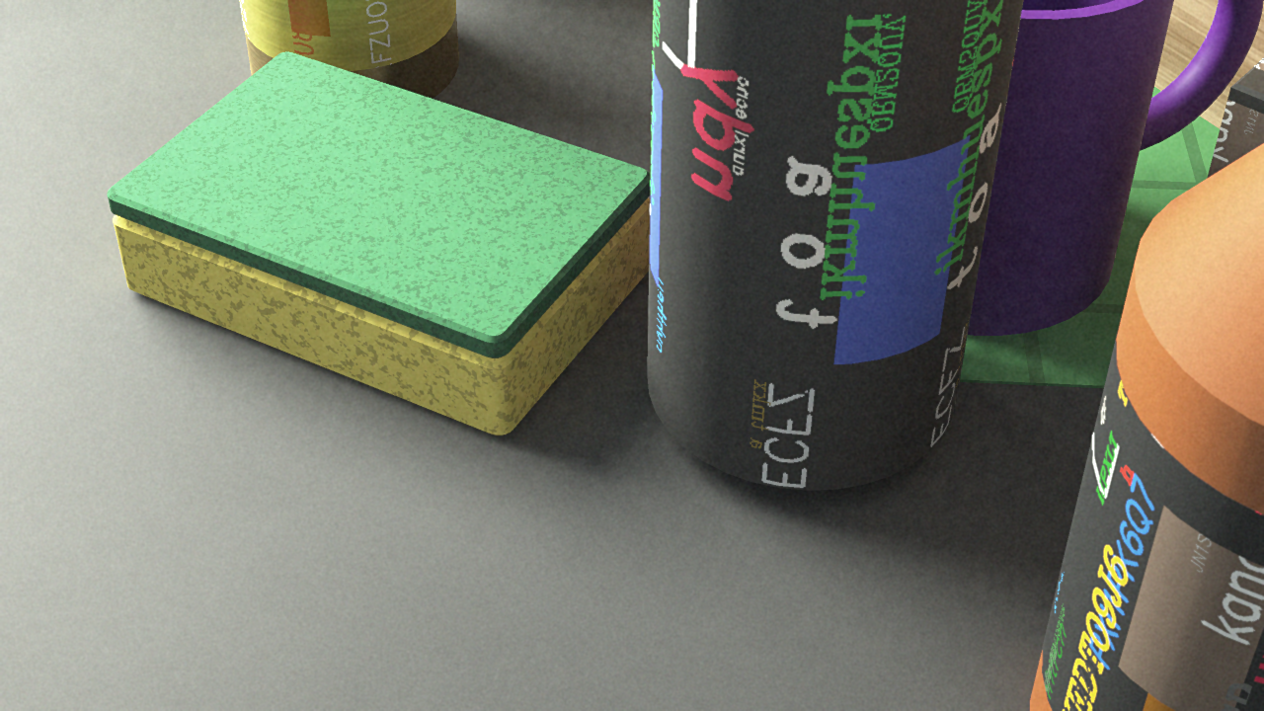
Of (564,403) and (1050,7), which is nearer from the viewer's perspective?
(564,403)

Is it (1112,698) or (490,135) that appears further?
(490,135)

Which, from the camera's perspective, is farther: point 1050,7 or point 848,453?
point 1050,7

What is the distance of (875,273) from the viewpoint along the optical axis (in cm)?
32.8

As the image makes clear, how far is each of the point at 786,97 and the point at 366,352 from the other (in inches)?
4.74

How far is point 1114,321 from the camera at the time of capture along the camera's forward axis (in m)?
0.41

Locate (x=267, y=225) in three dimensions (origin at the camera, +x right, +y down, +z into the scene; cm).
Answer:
(-7.6, -2.7, 38.9)

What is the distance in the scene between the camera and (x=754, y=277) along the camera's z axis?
33.1 centimetres

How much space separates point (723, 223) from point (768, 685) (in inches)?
3.27

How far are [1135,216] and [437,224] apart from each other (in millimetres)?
165

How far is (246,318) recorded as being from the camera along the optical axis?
1.307 ft

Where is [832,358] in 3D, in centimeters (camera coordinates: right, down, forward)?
(3.6, 0.1, 34.0)

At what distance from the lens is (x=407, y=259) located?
381 millimetres

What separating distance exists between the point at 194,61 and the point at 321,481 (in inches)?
6.28

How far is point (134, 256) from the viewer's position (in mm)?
405

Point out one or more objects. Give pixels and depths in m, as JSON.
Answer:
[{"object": "sponge", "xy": [387, 237], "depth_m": 0.386}]

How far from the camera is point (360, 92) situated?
42.6 cm

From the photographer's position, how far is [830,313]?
333 millimetres
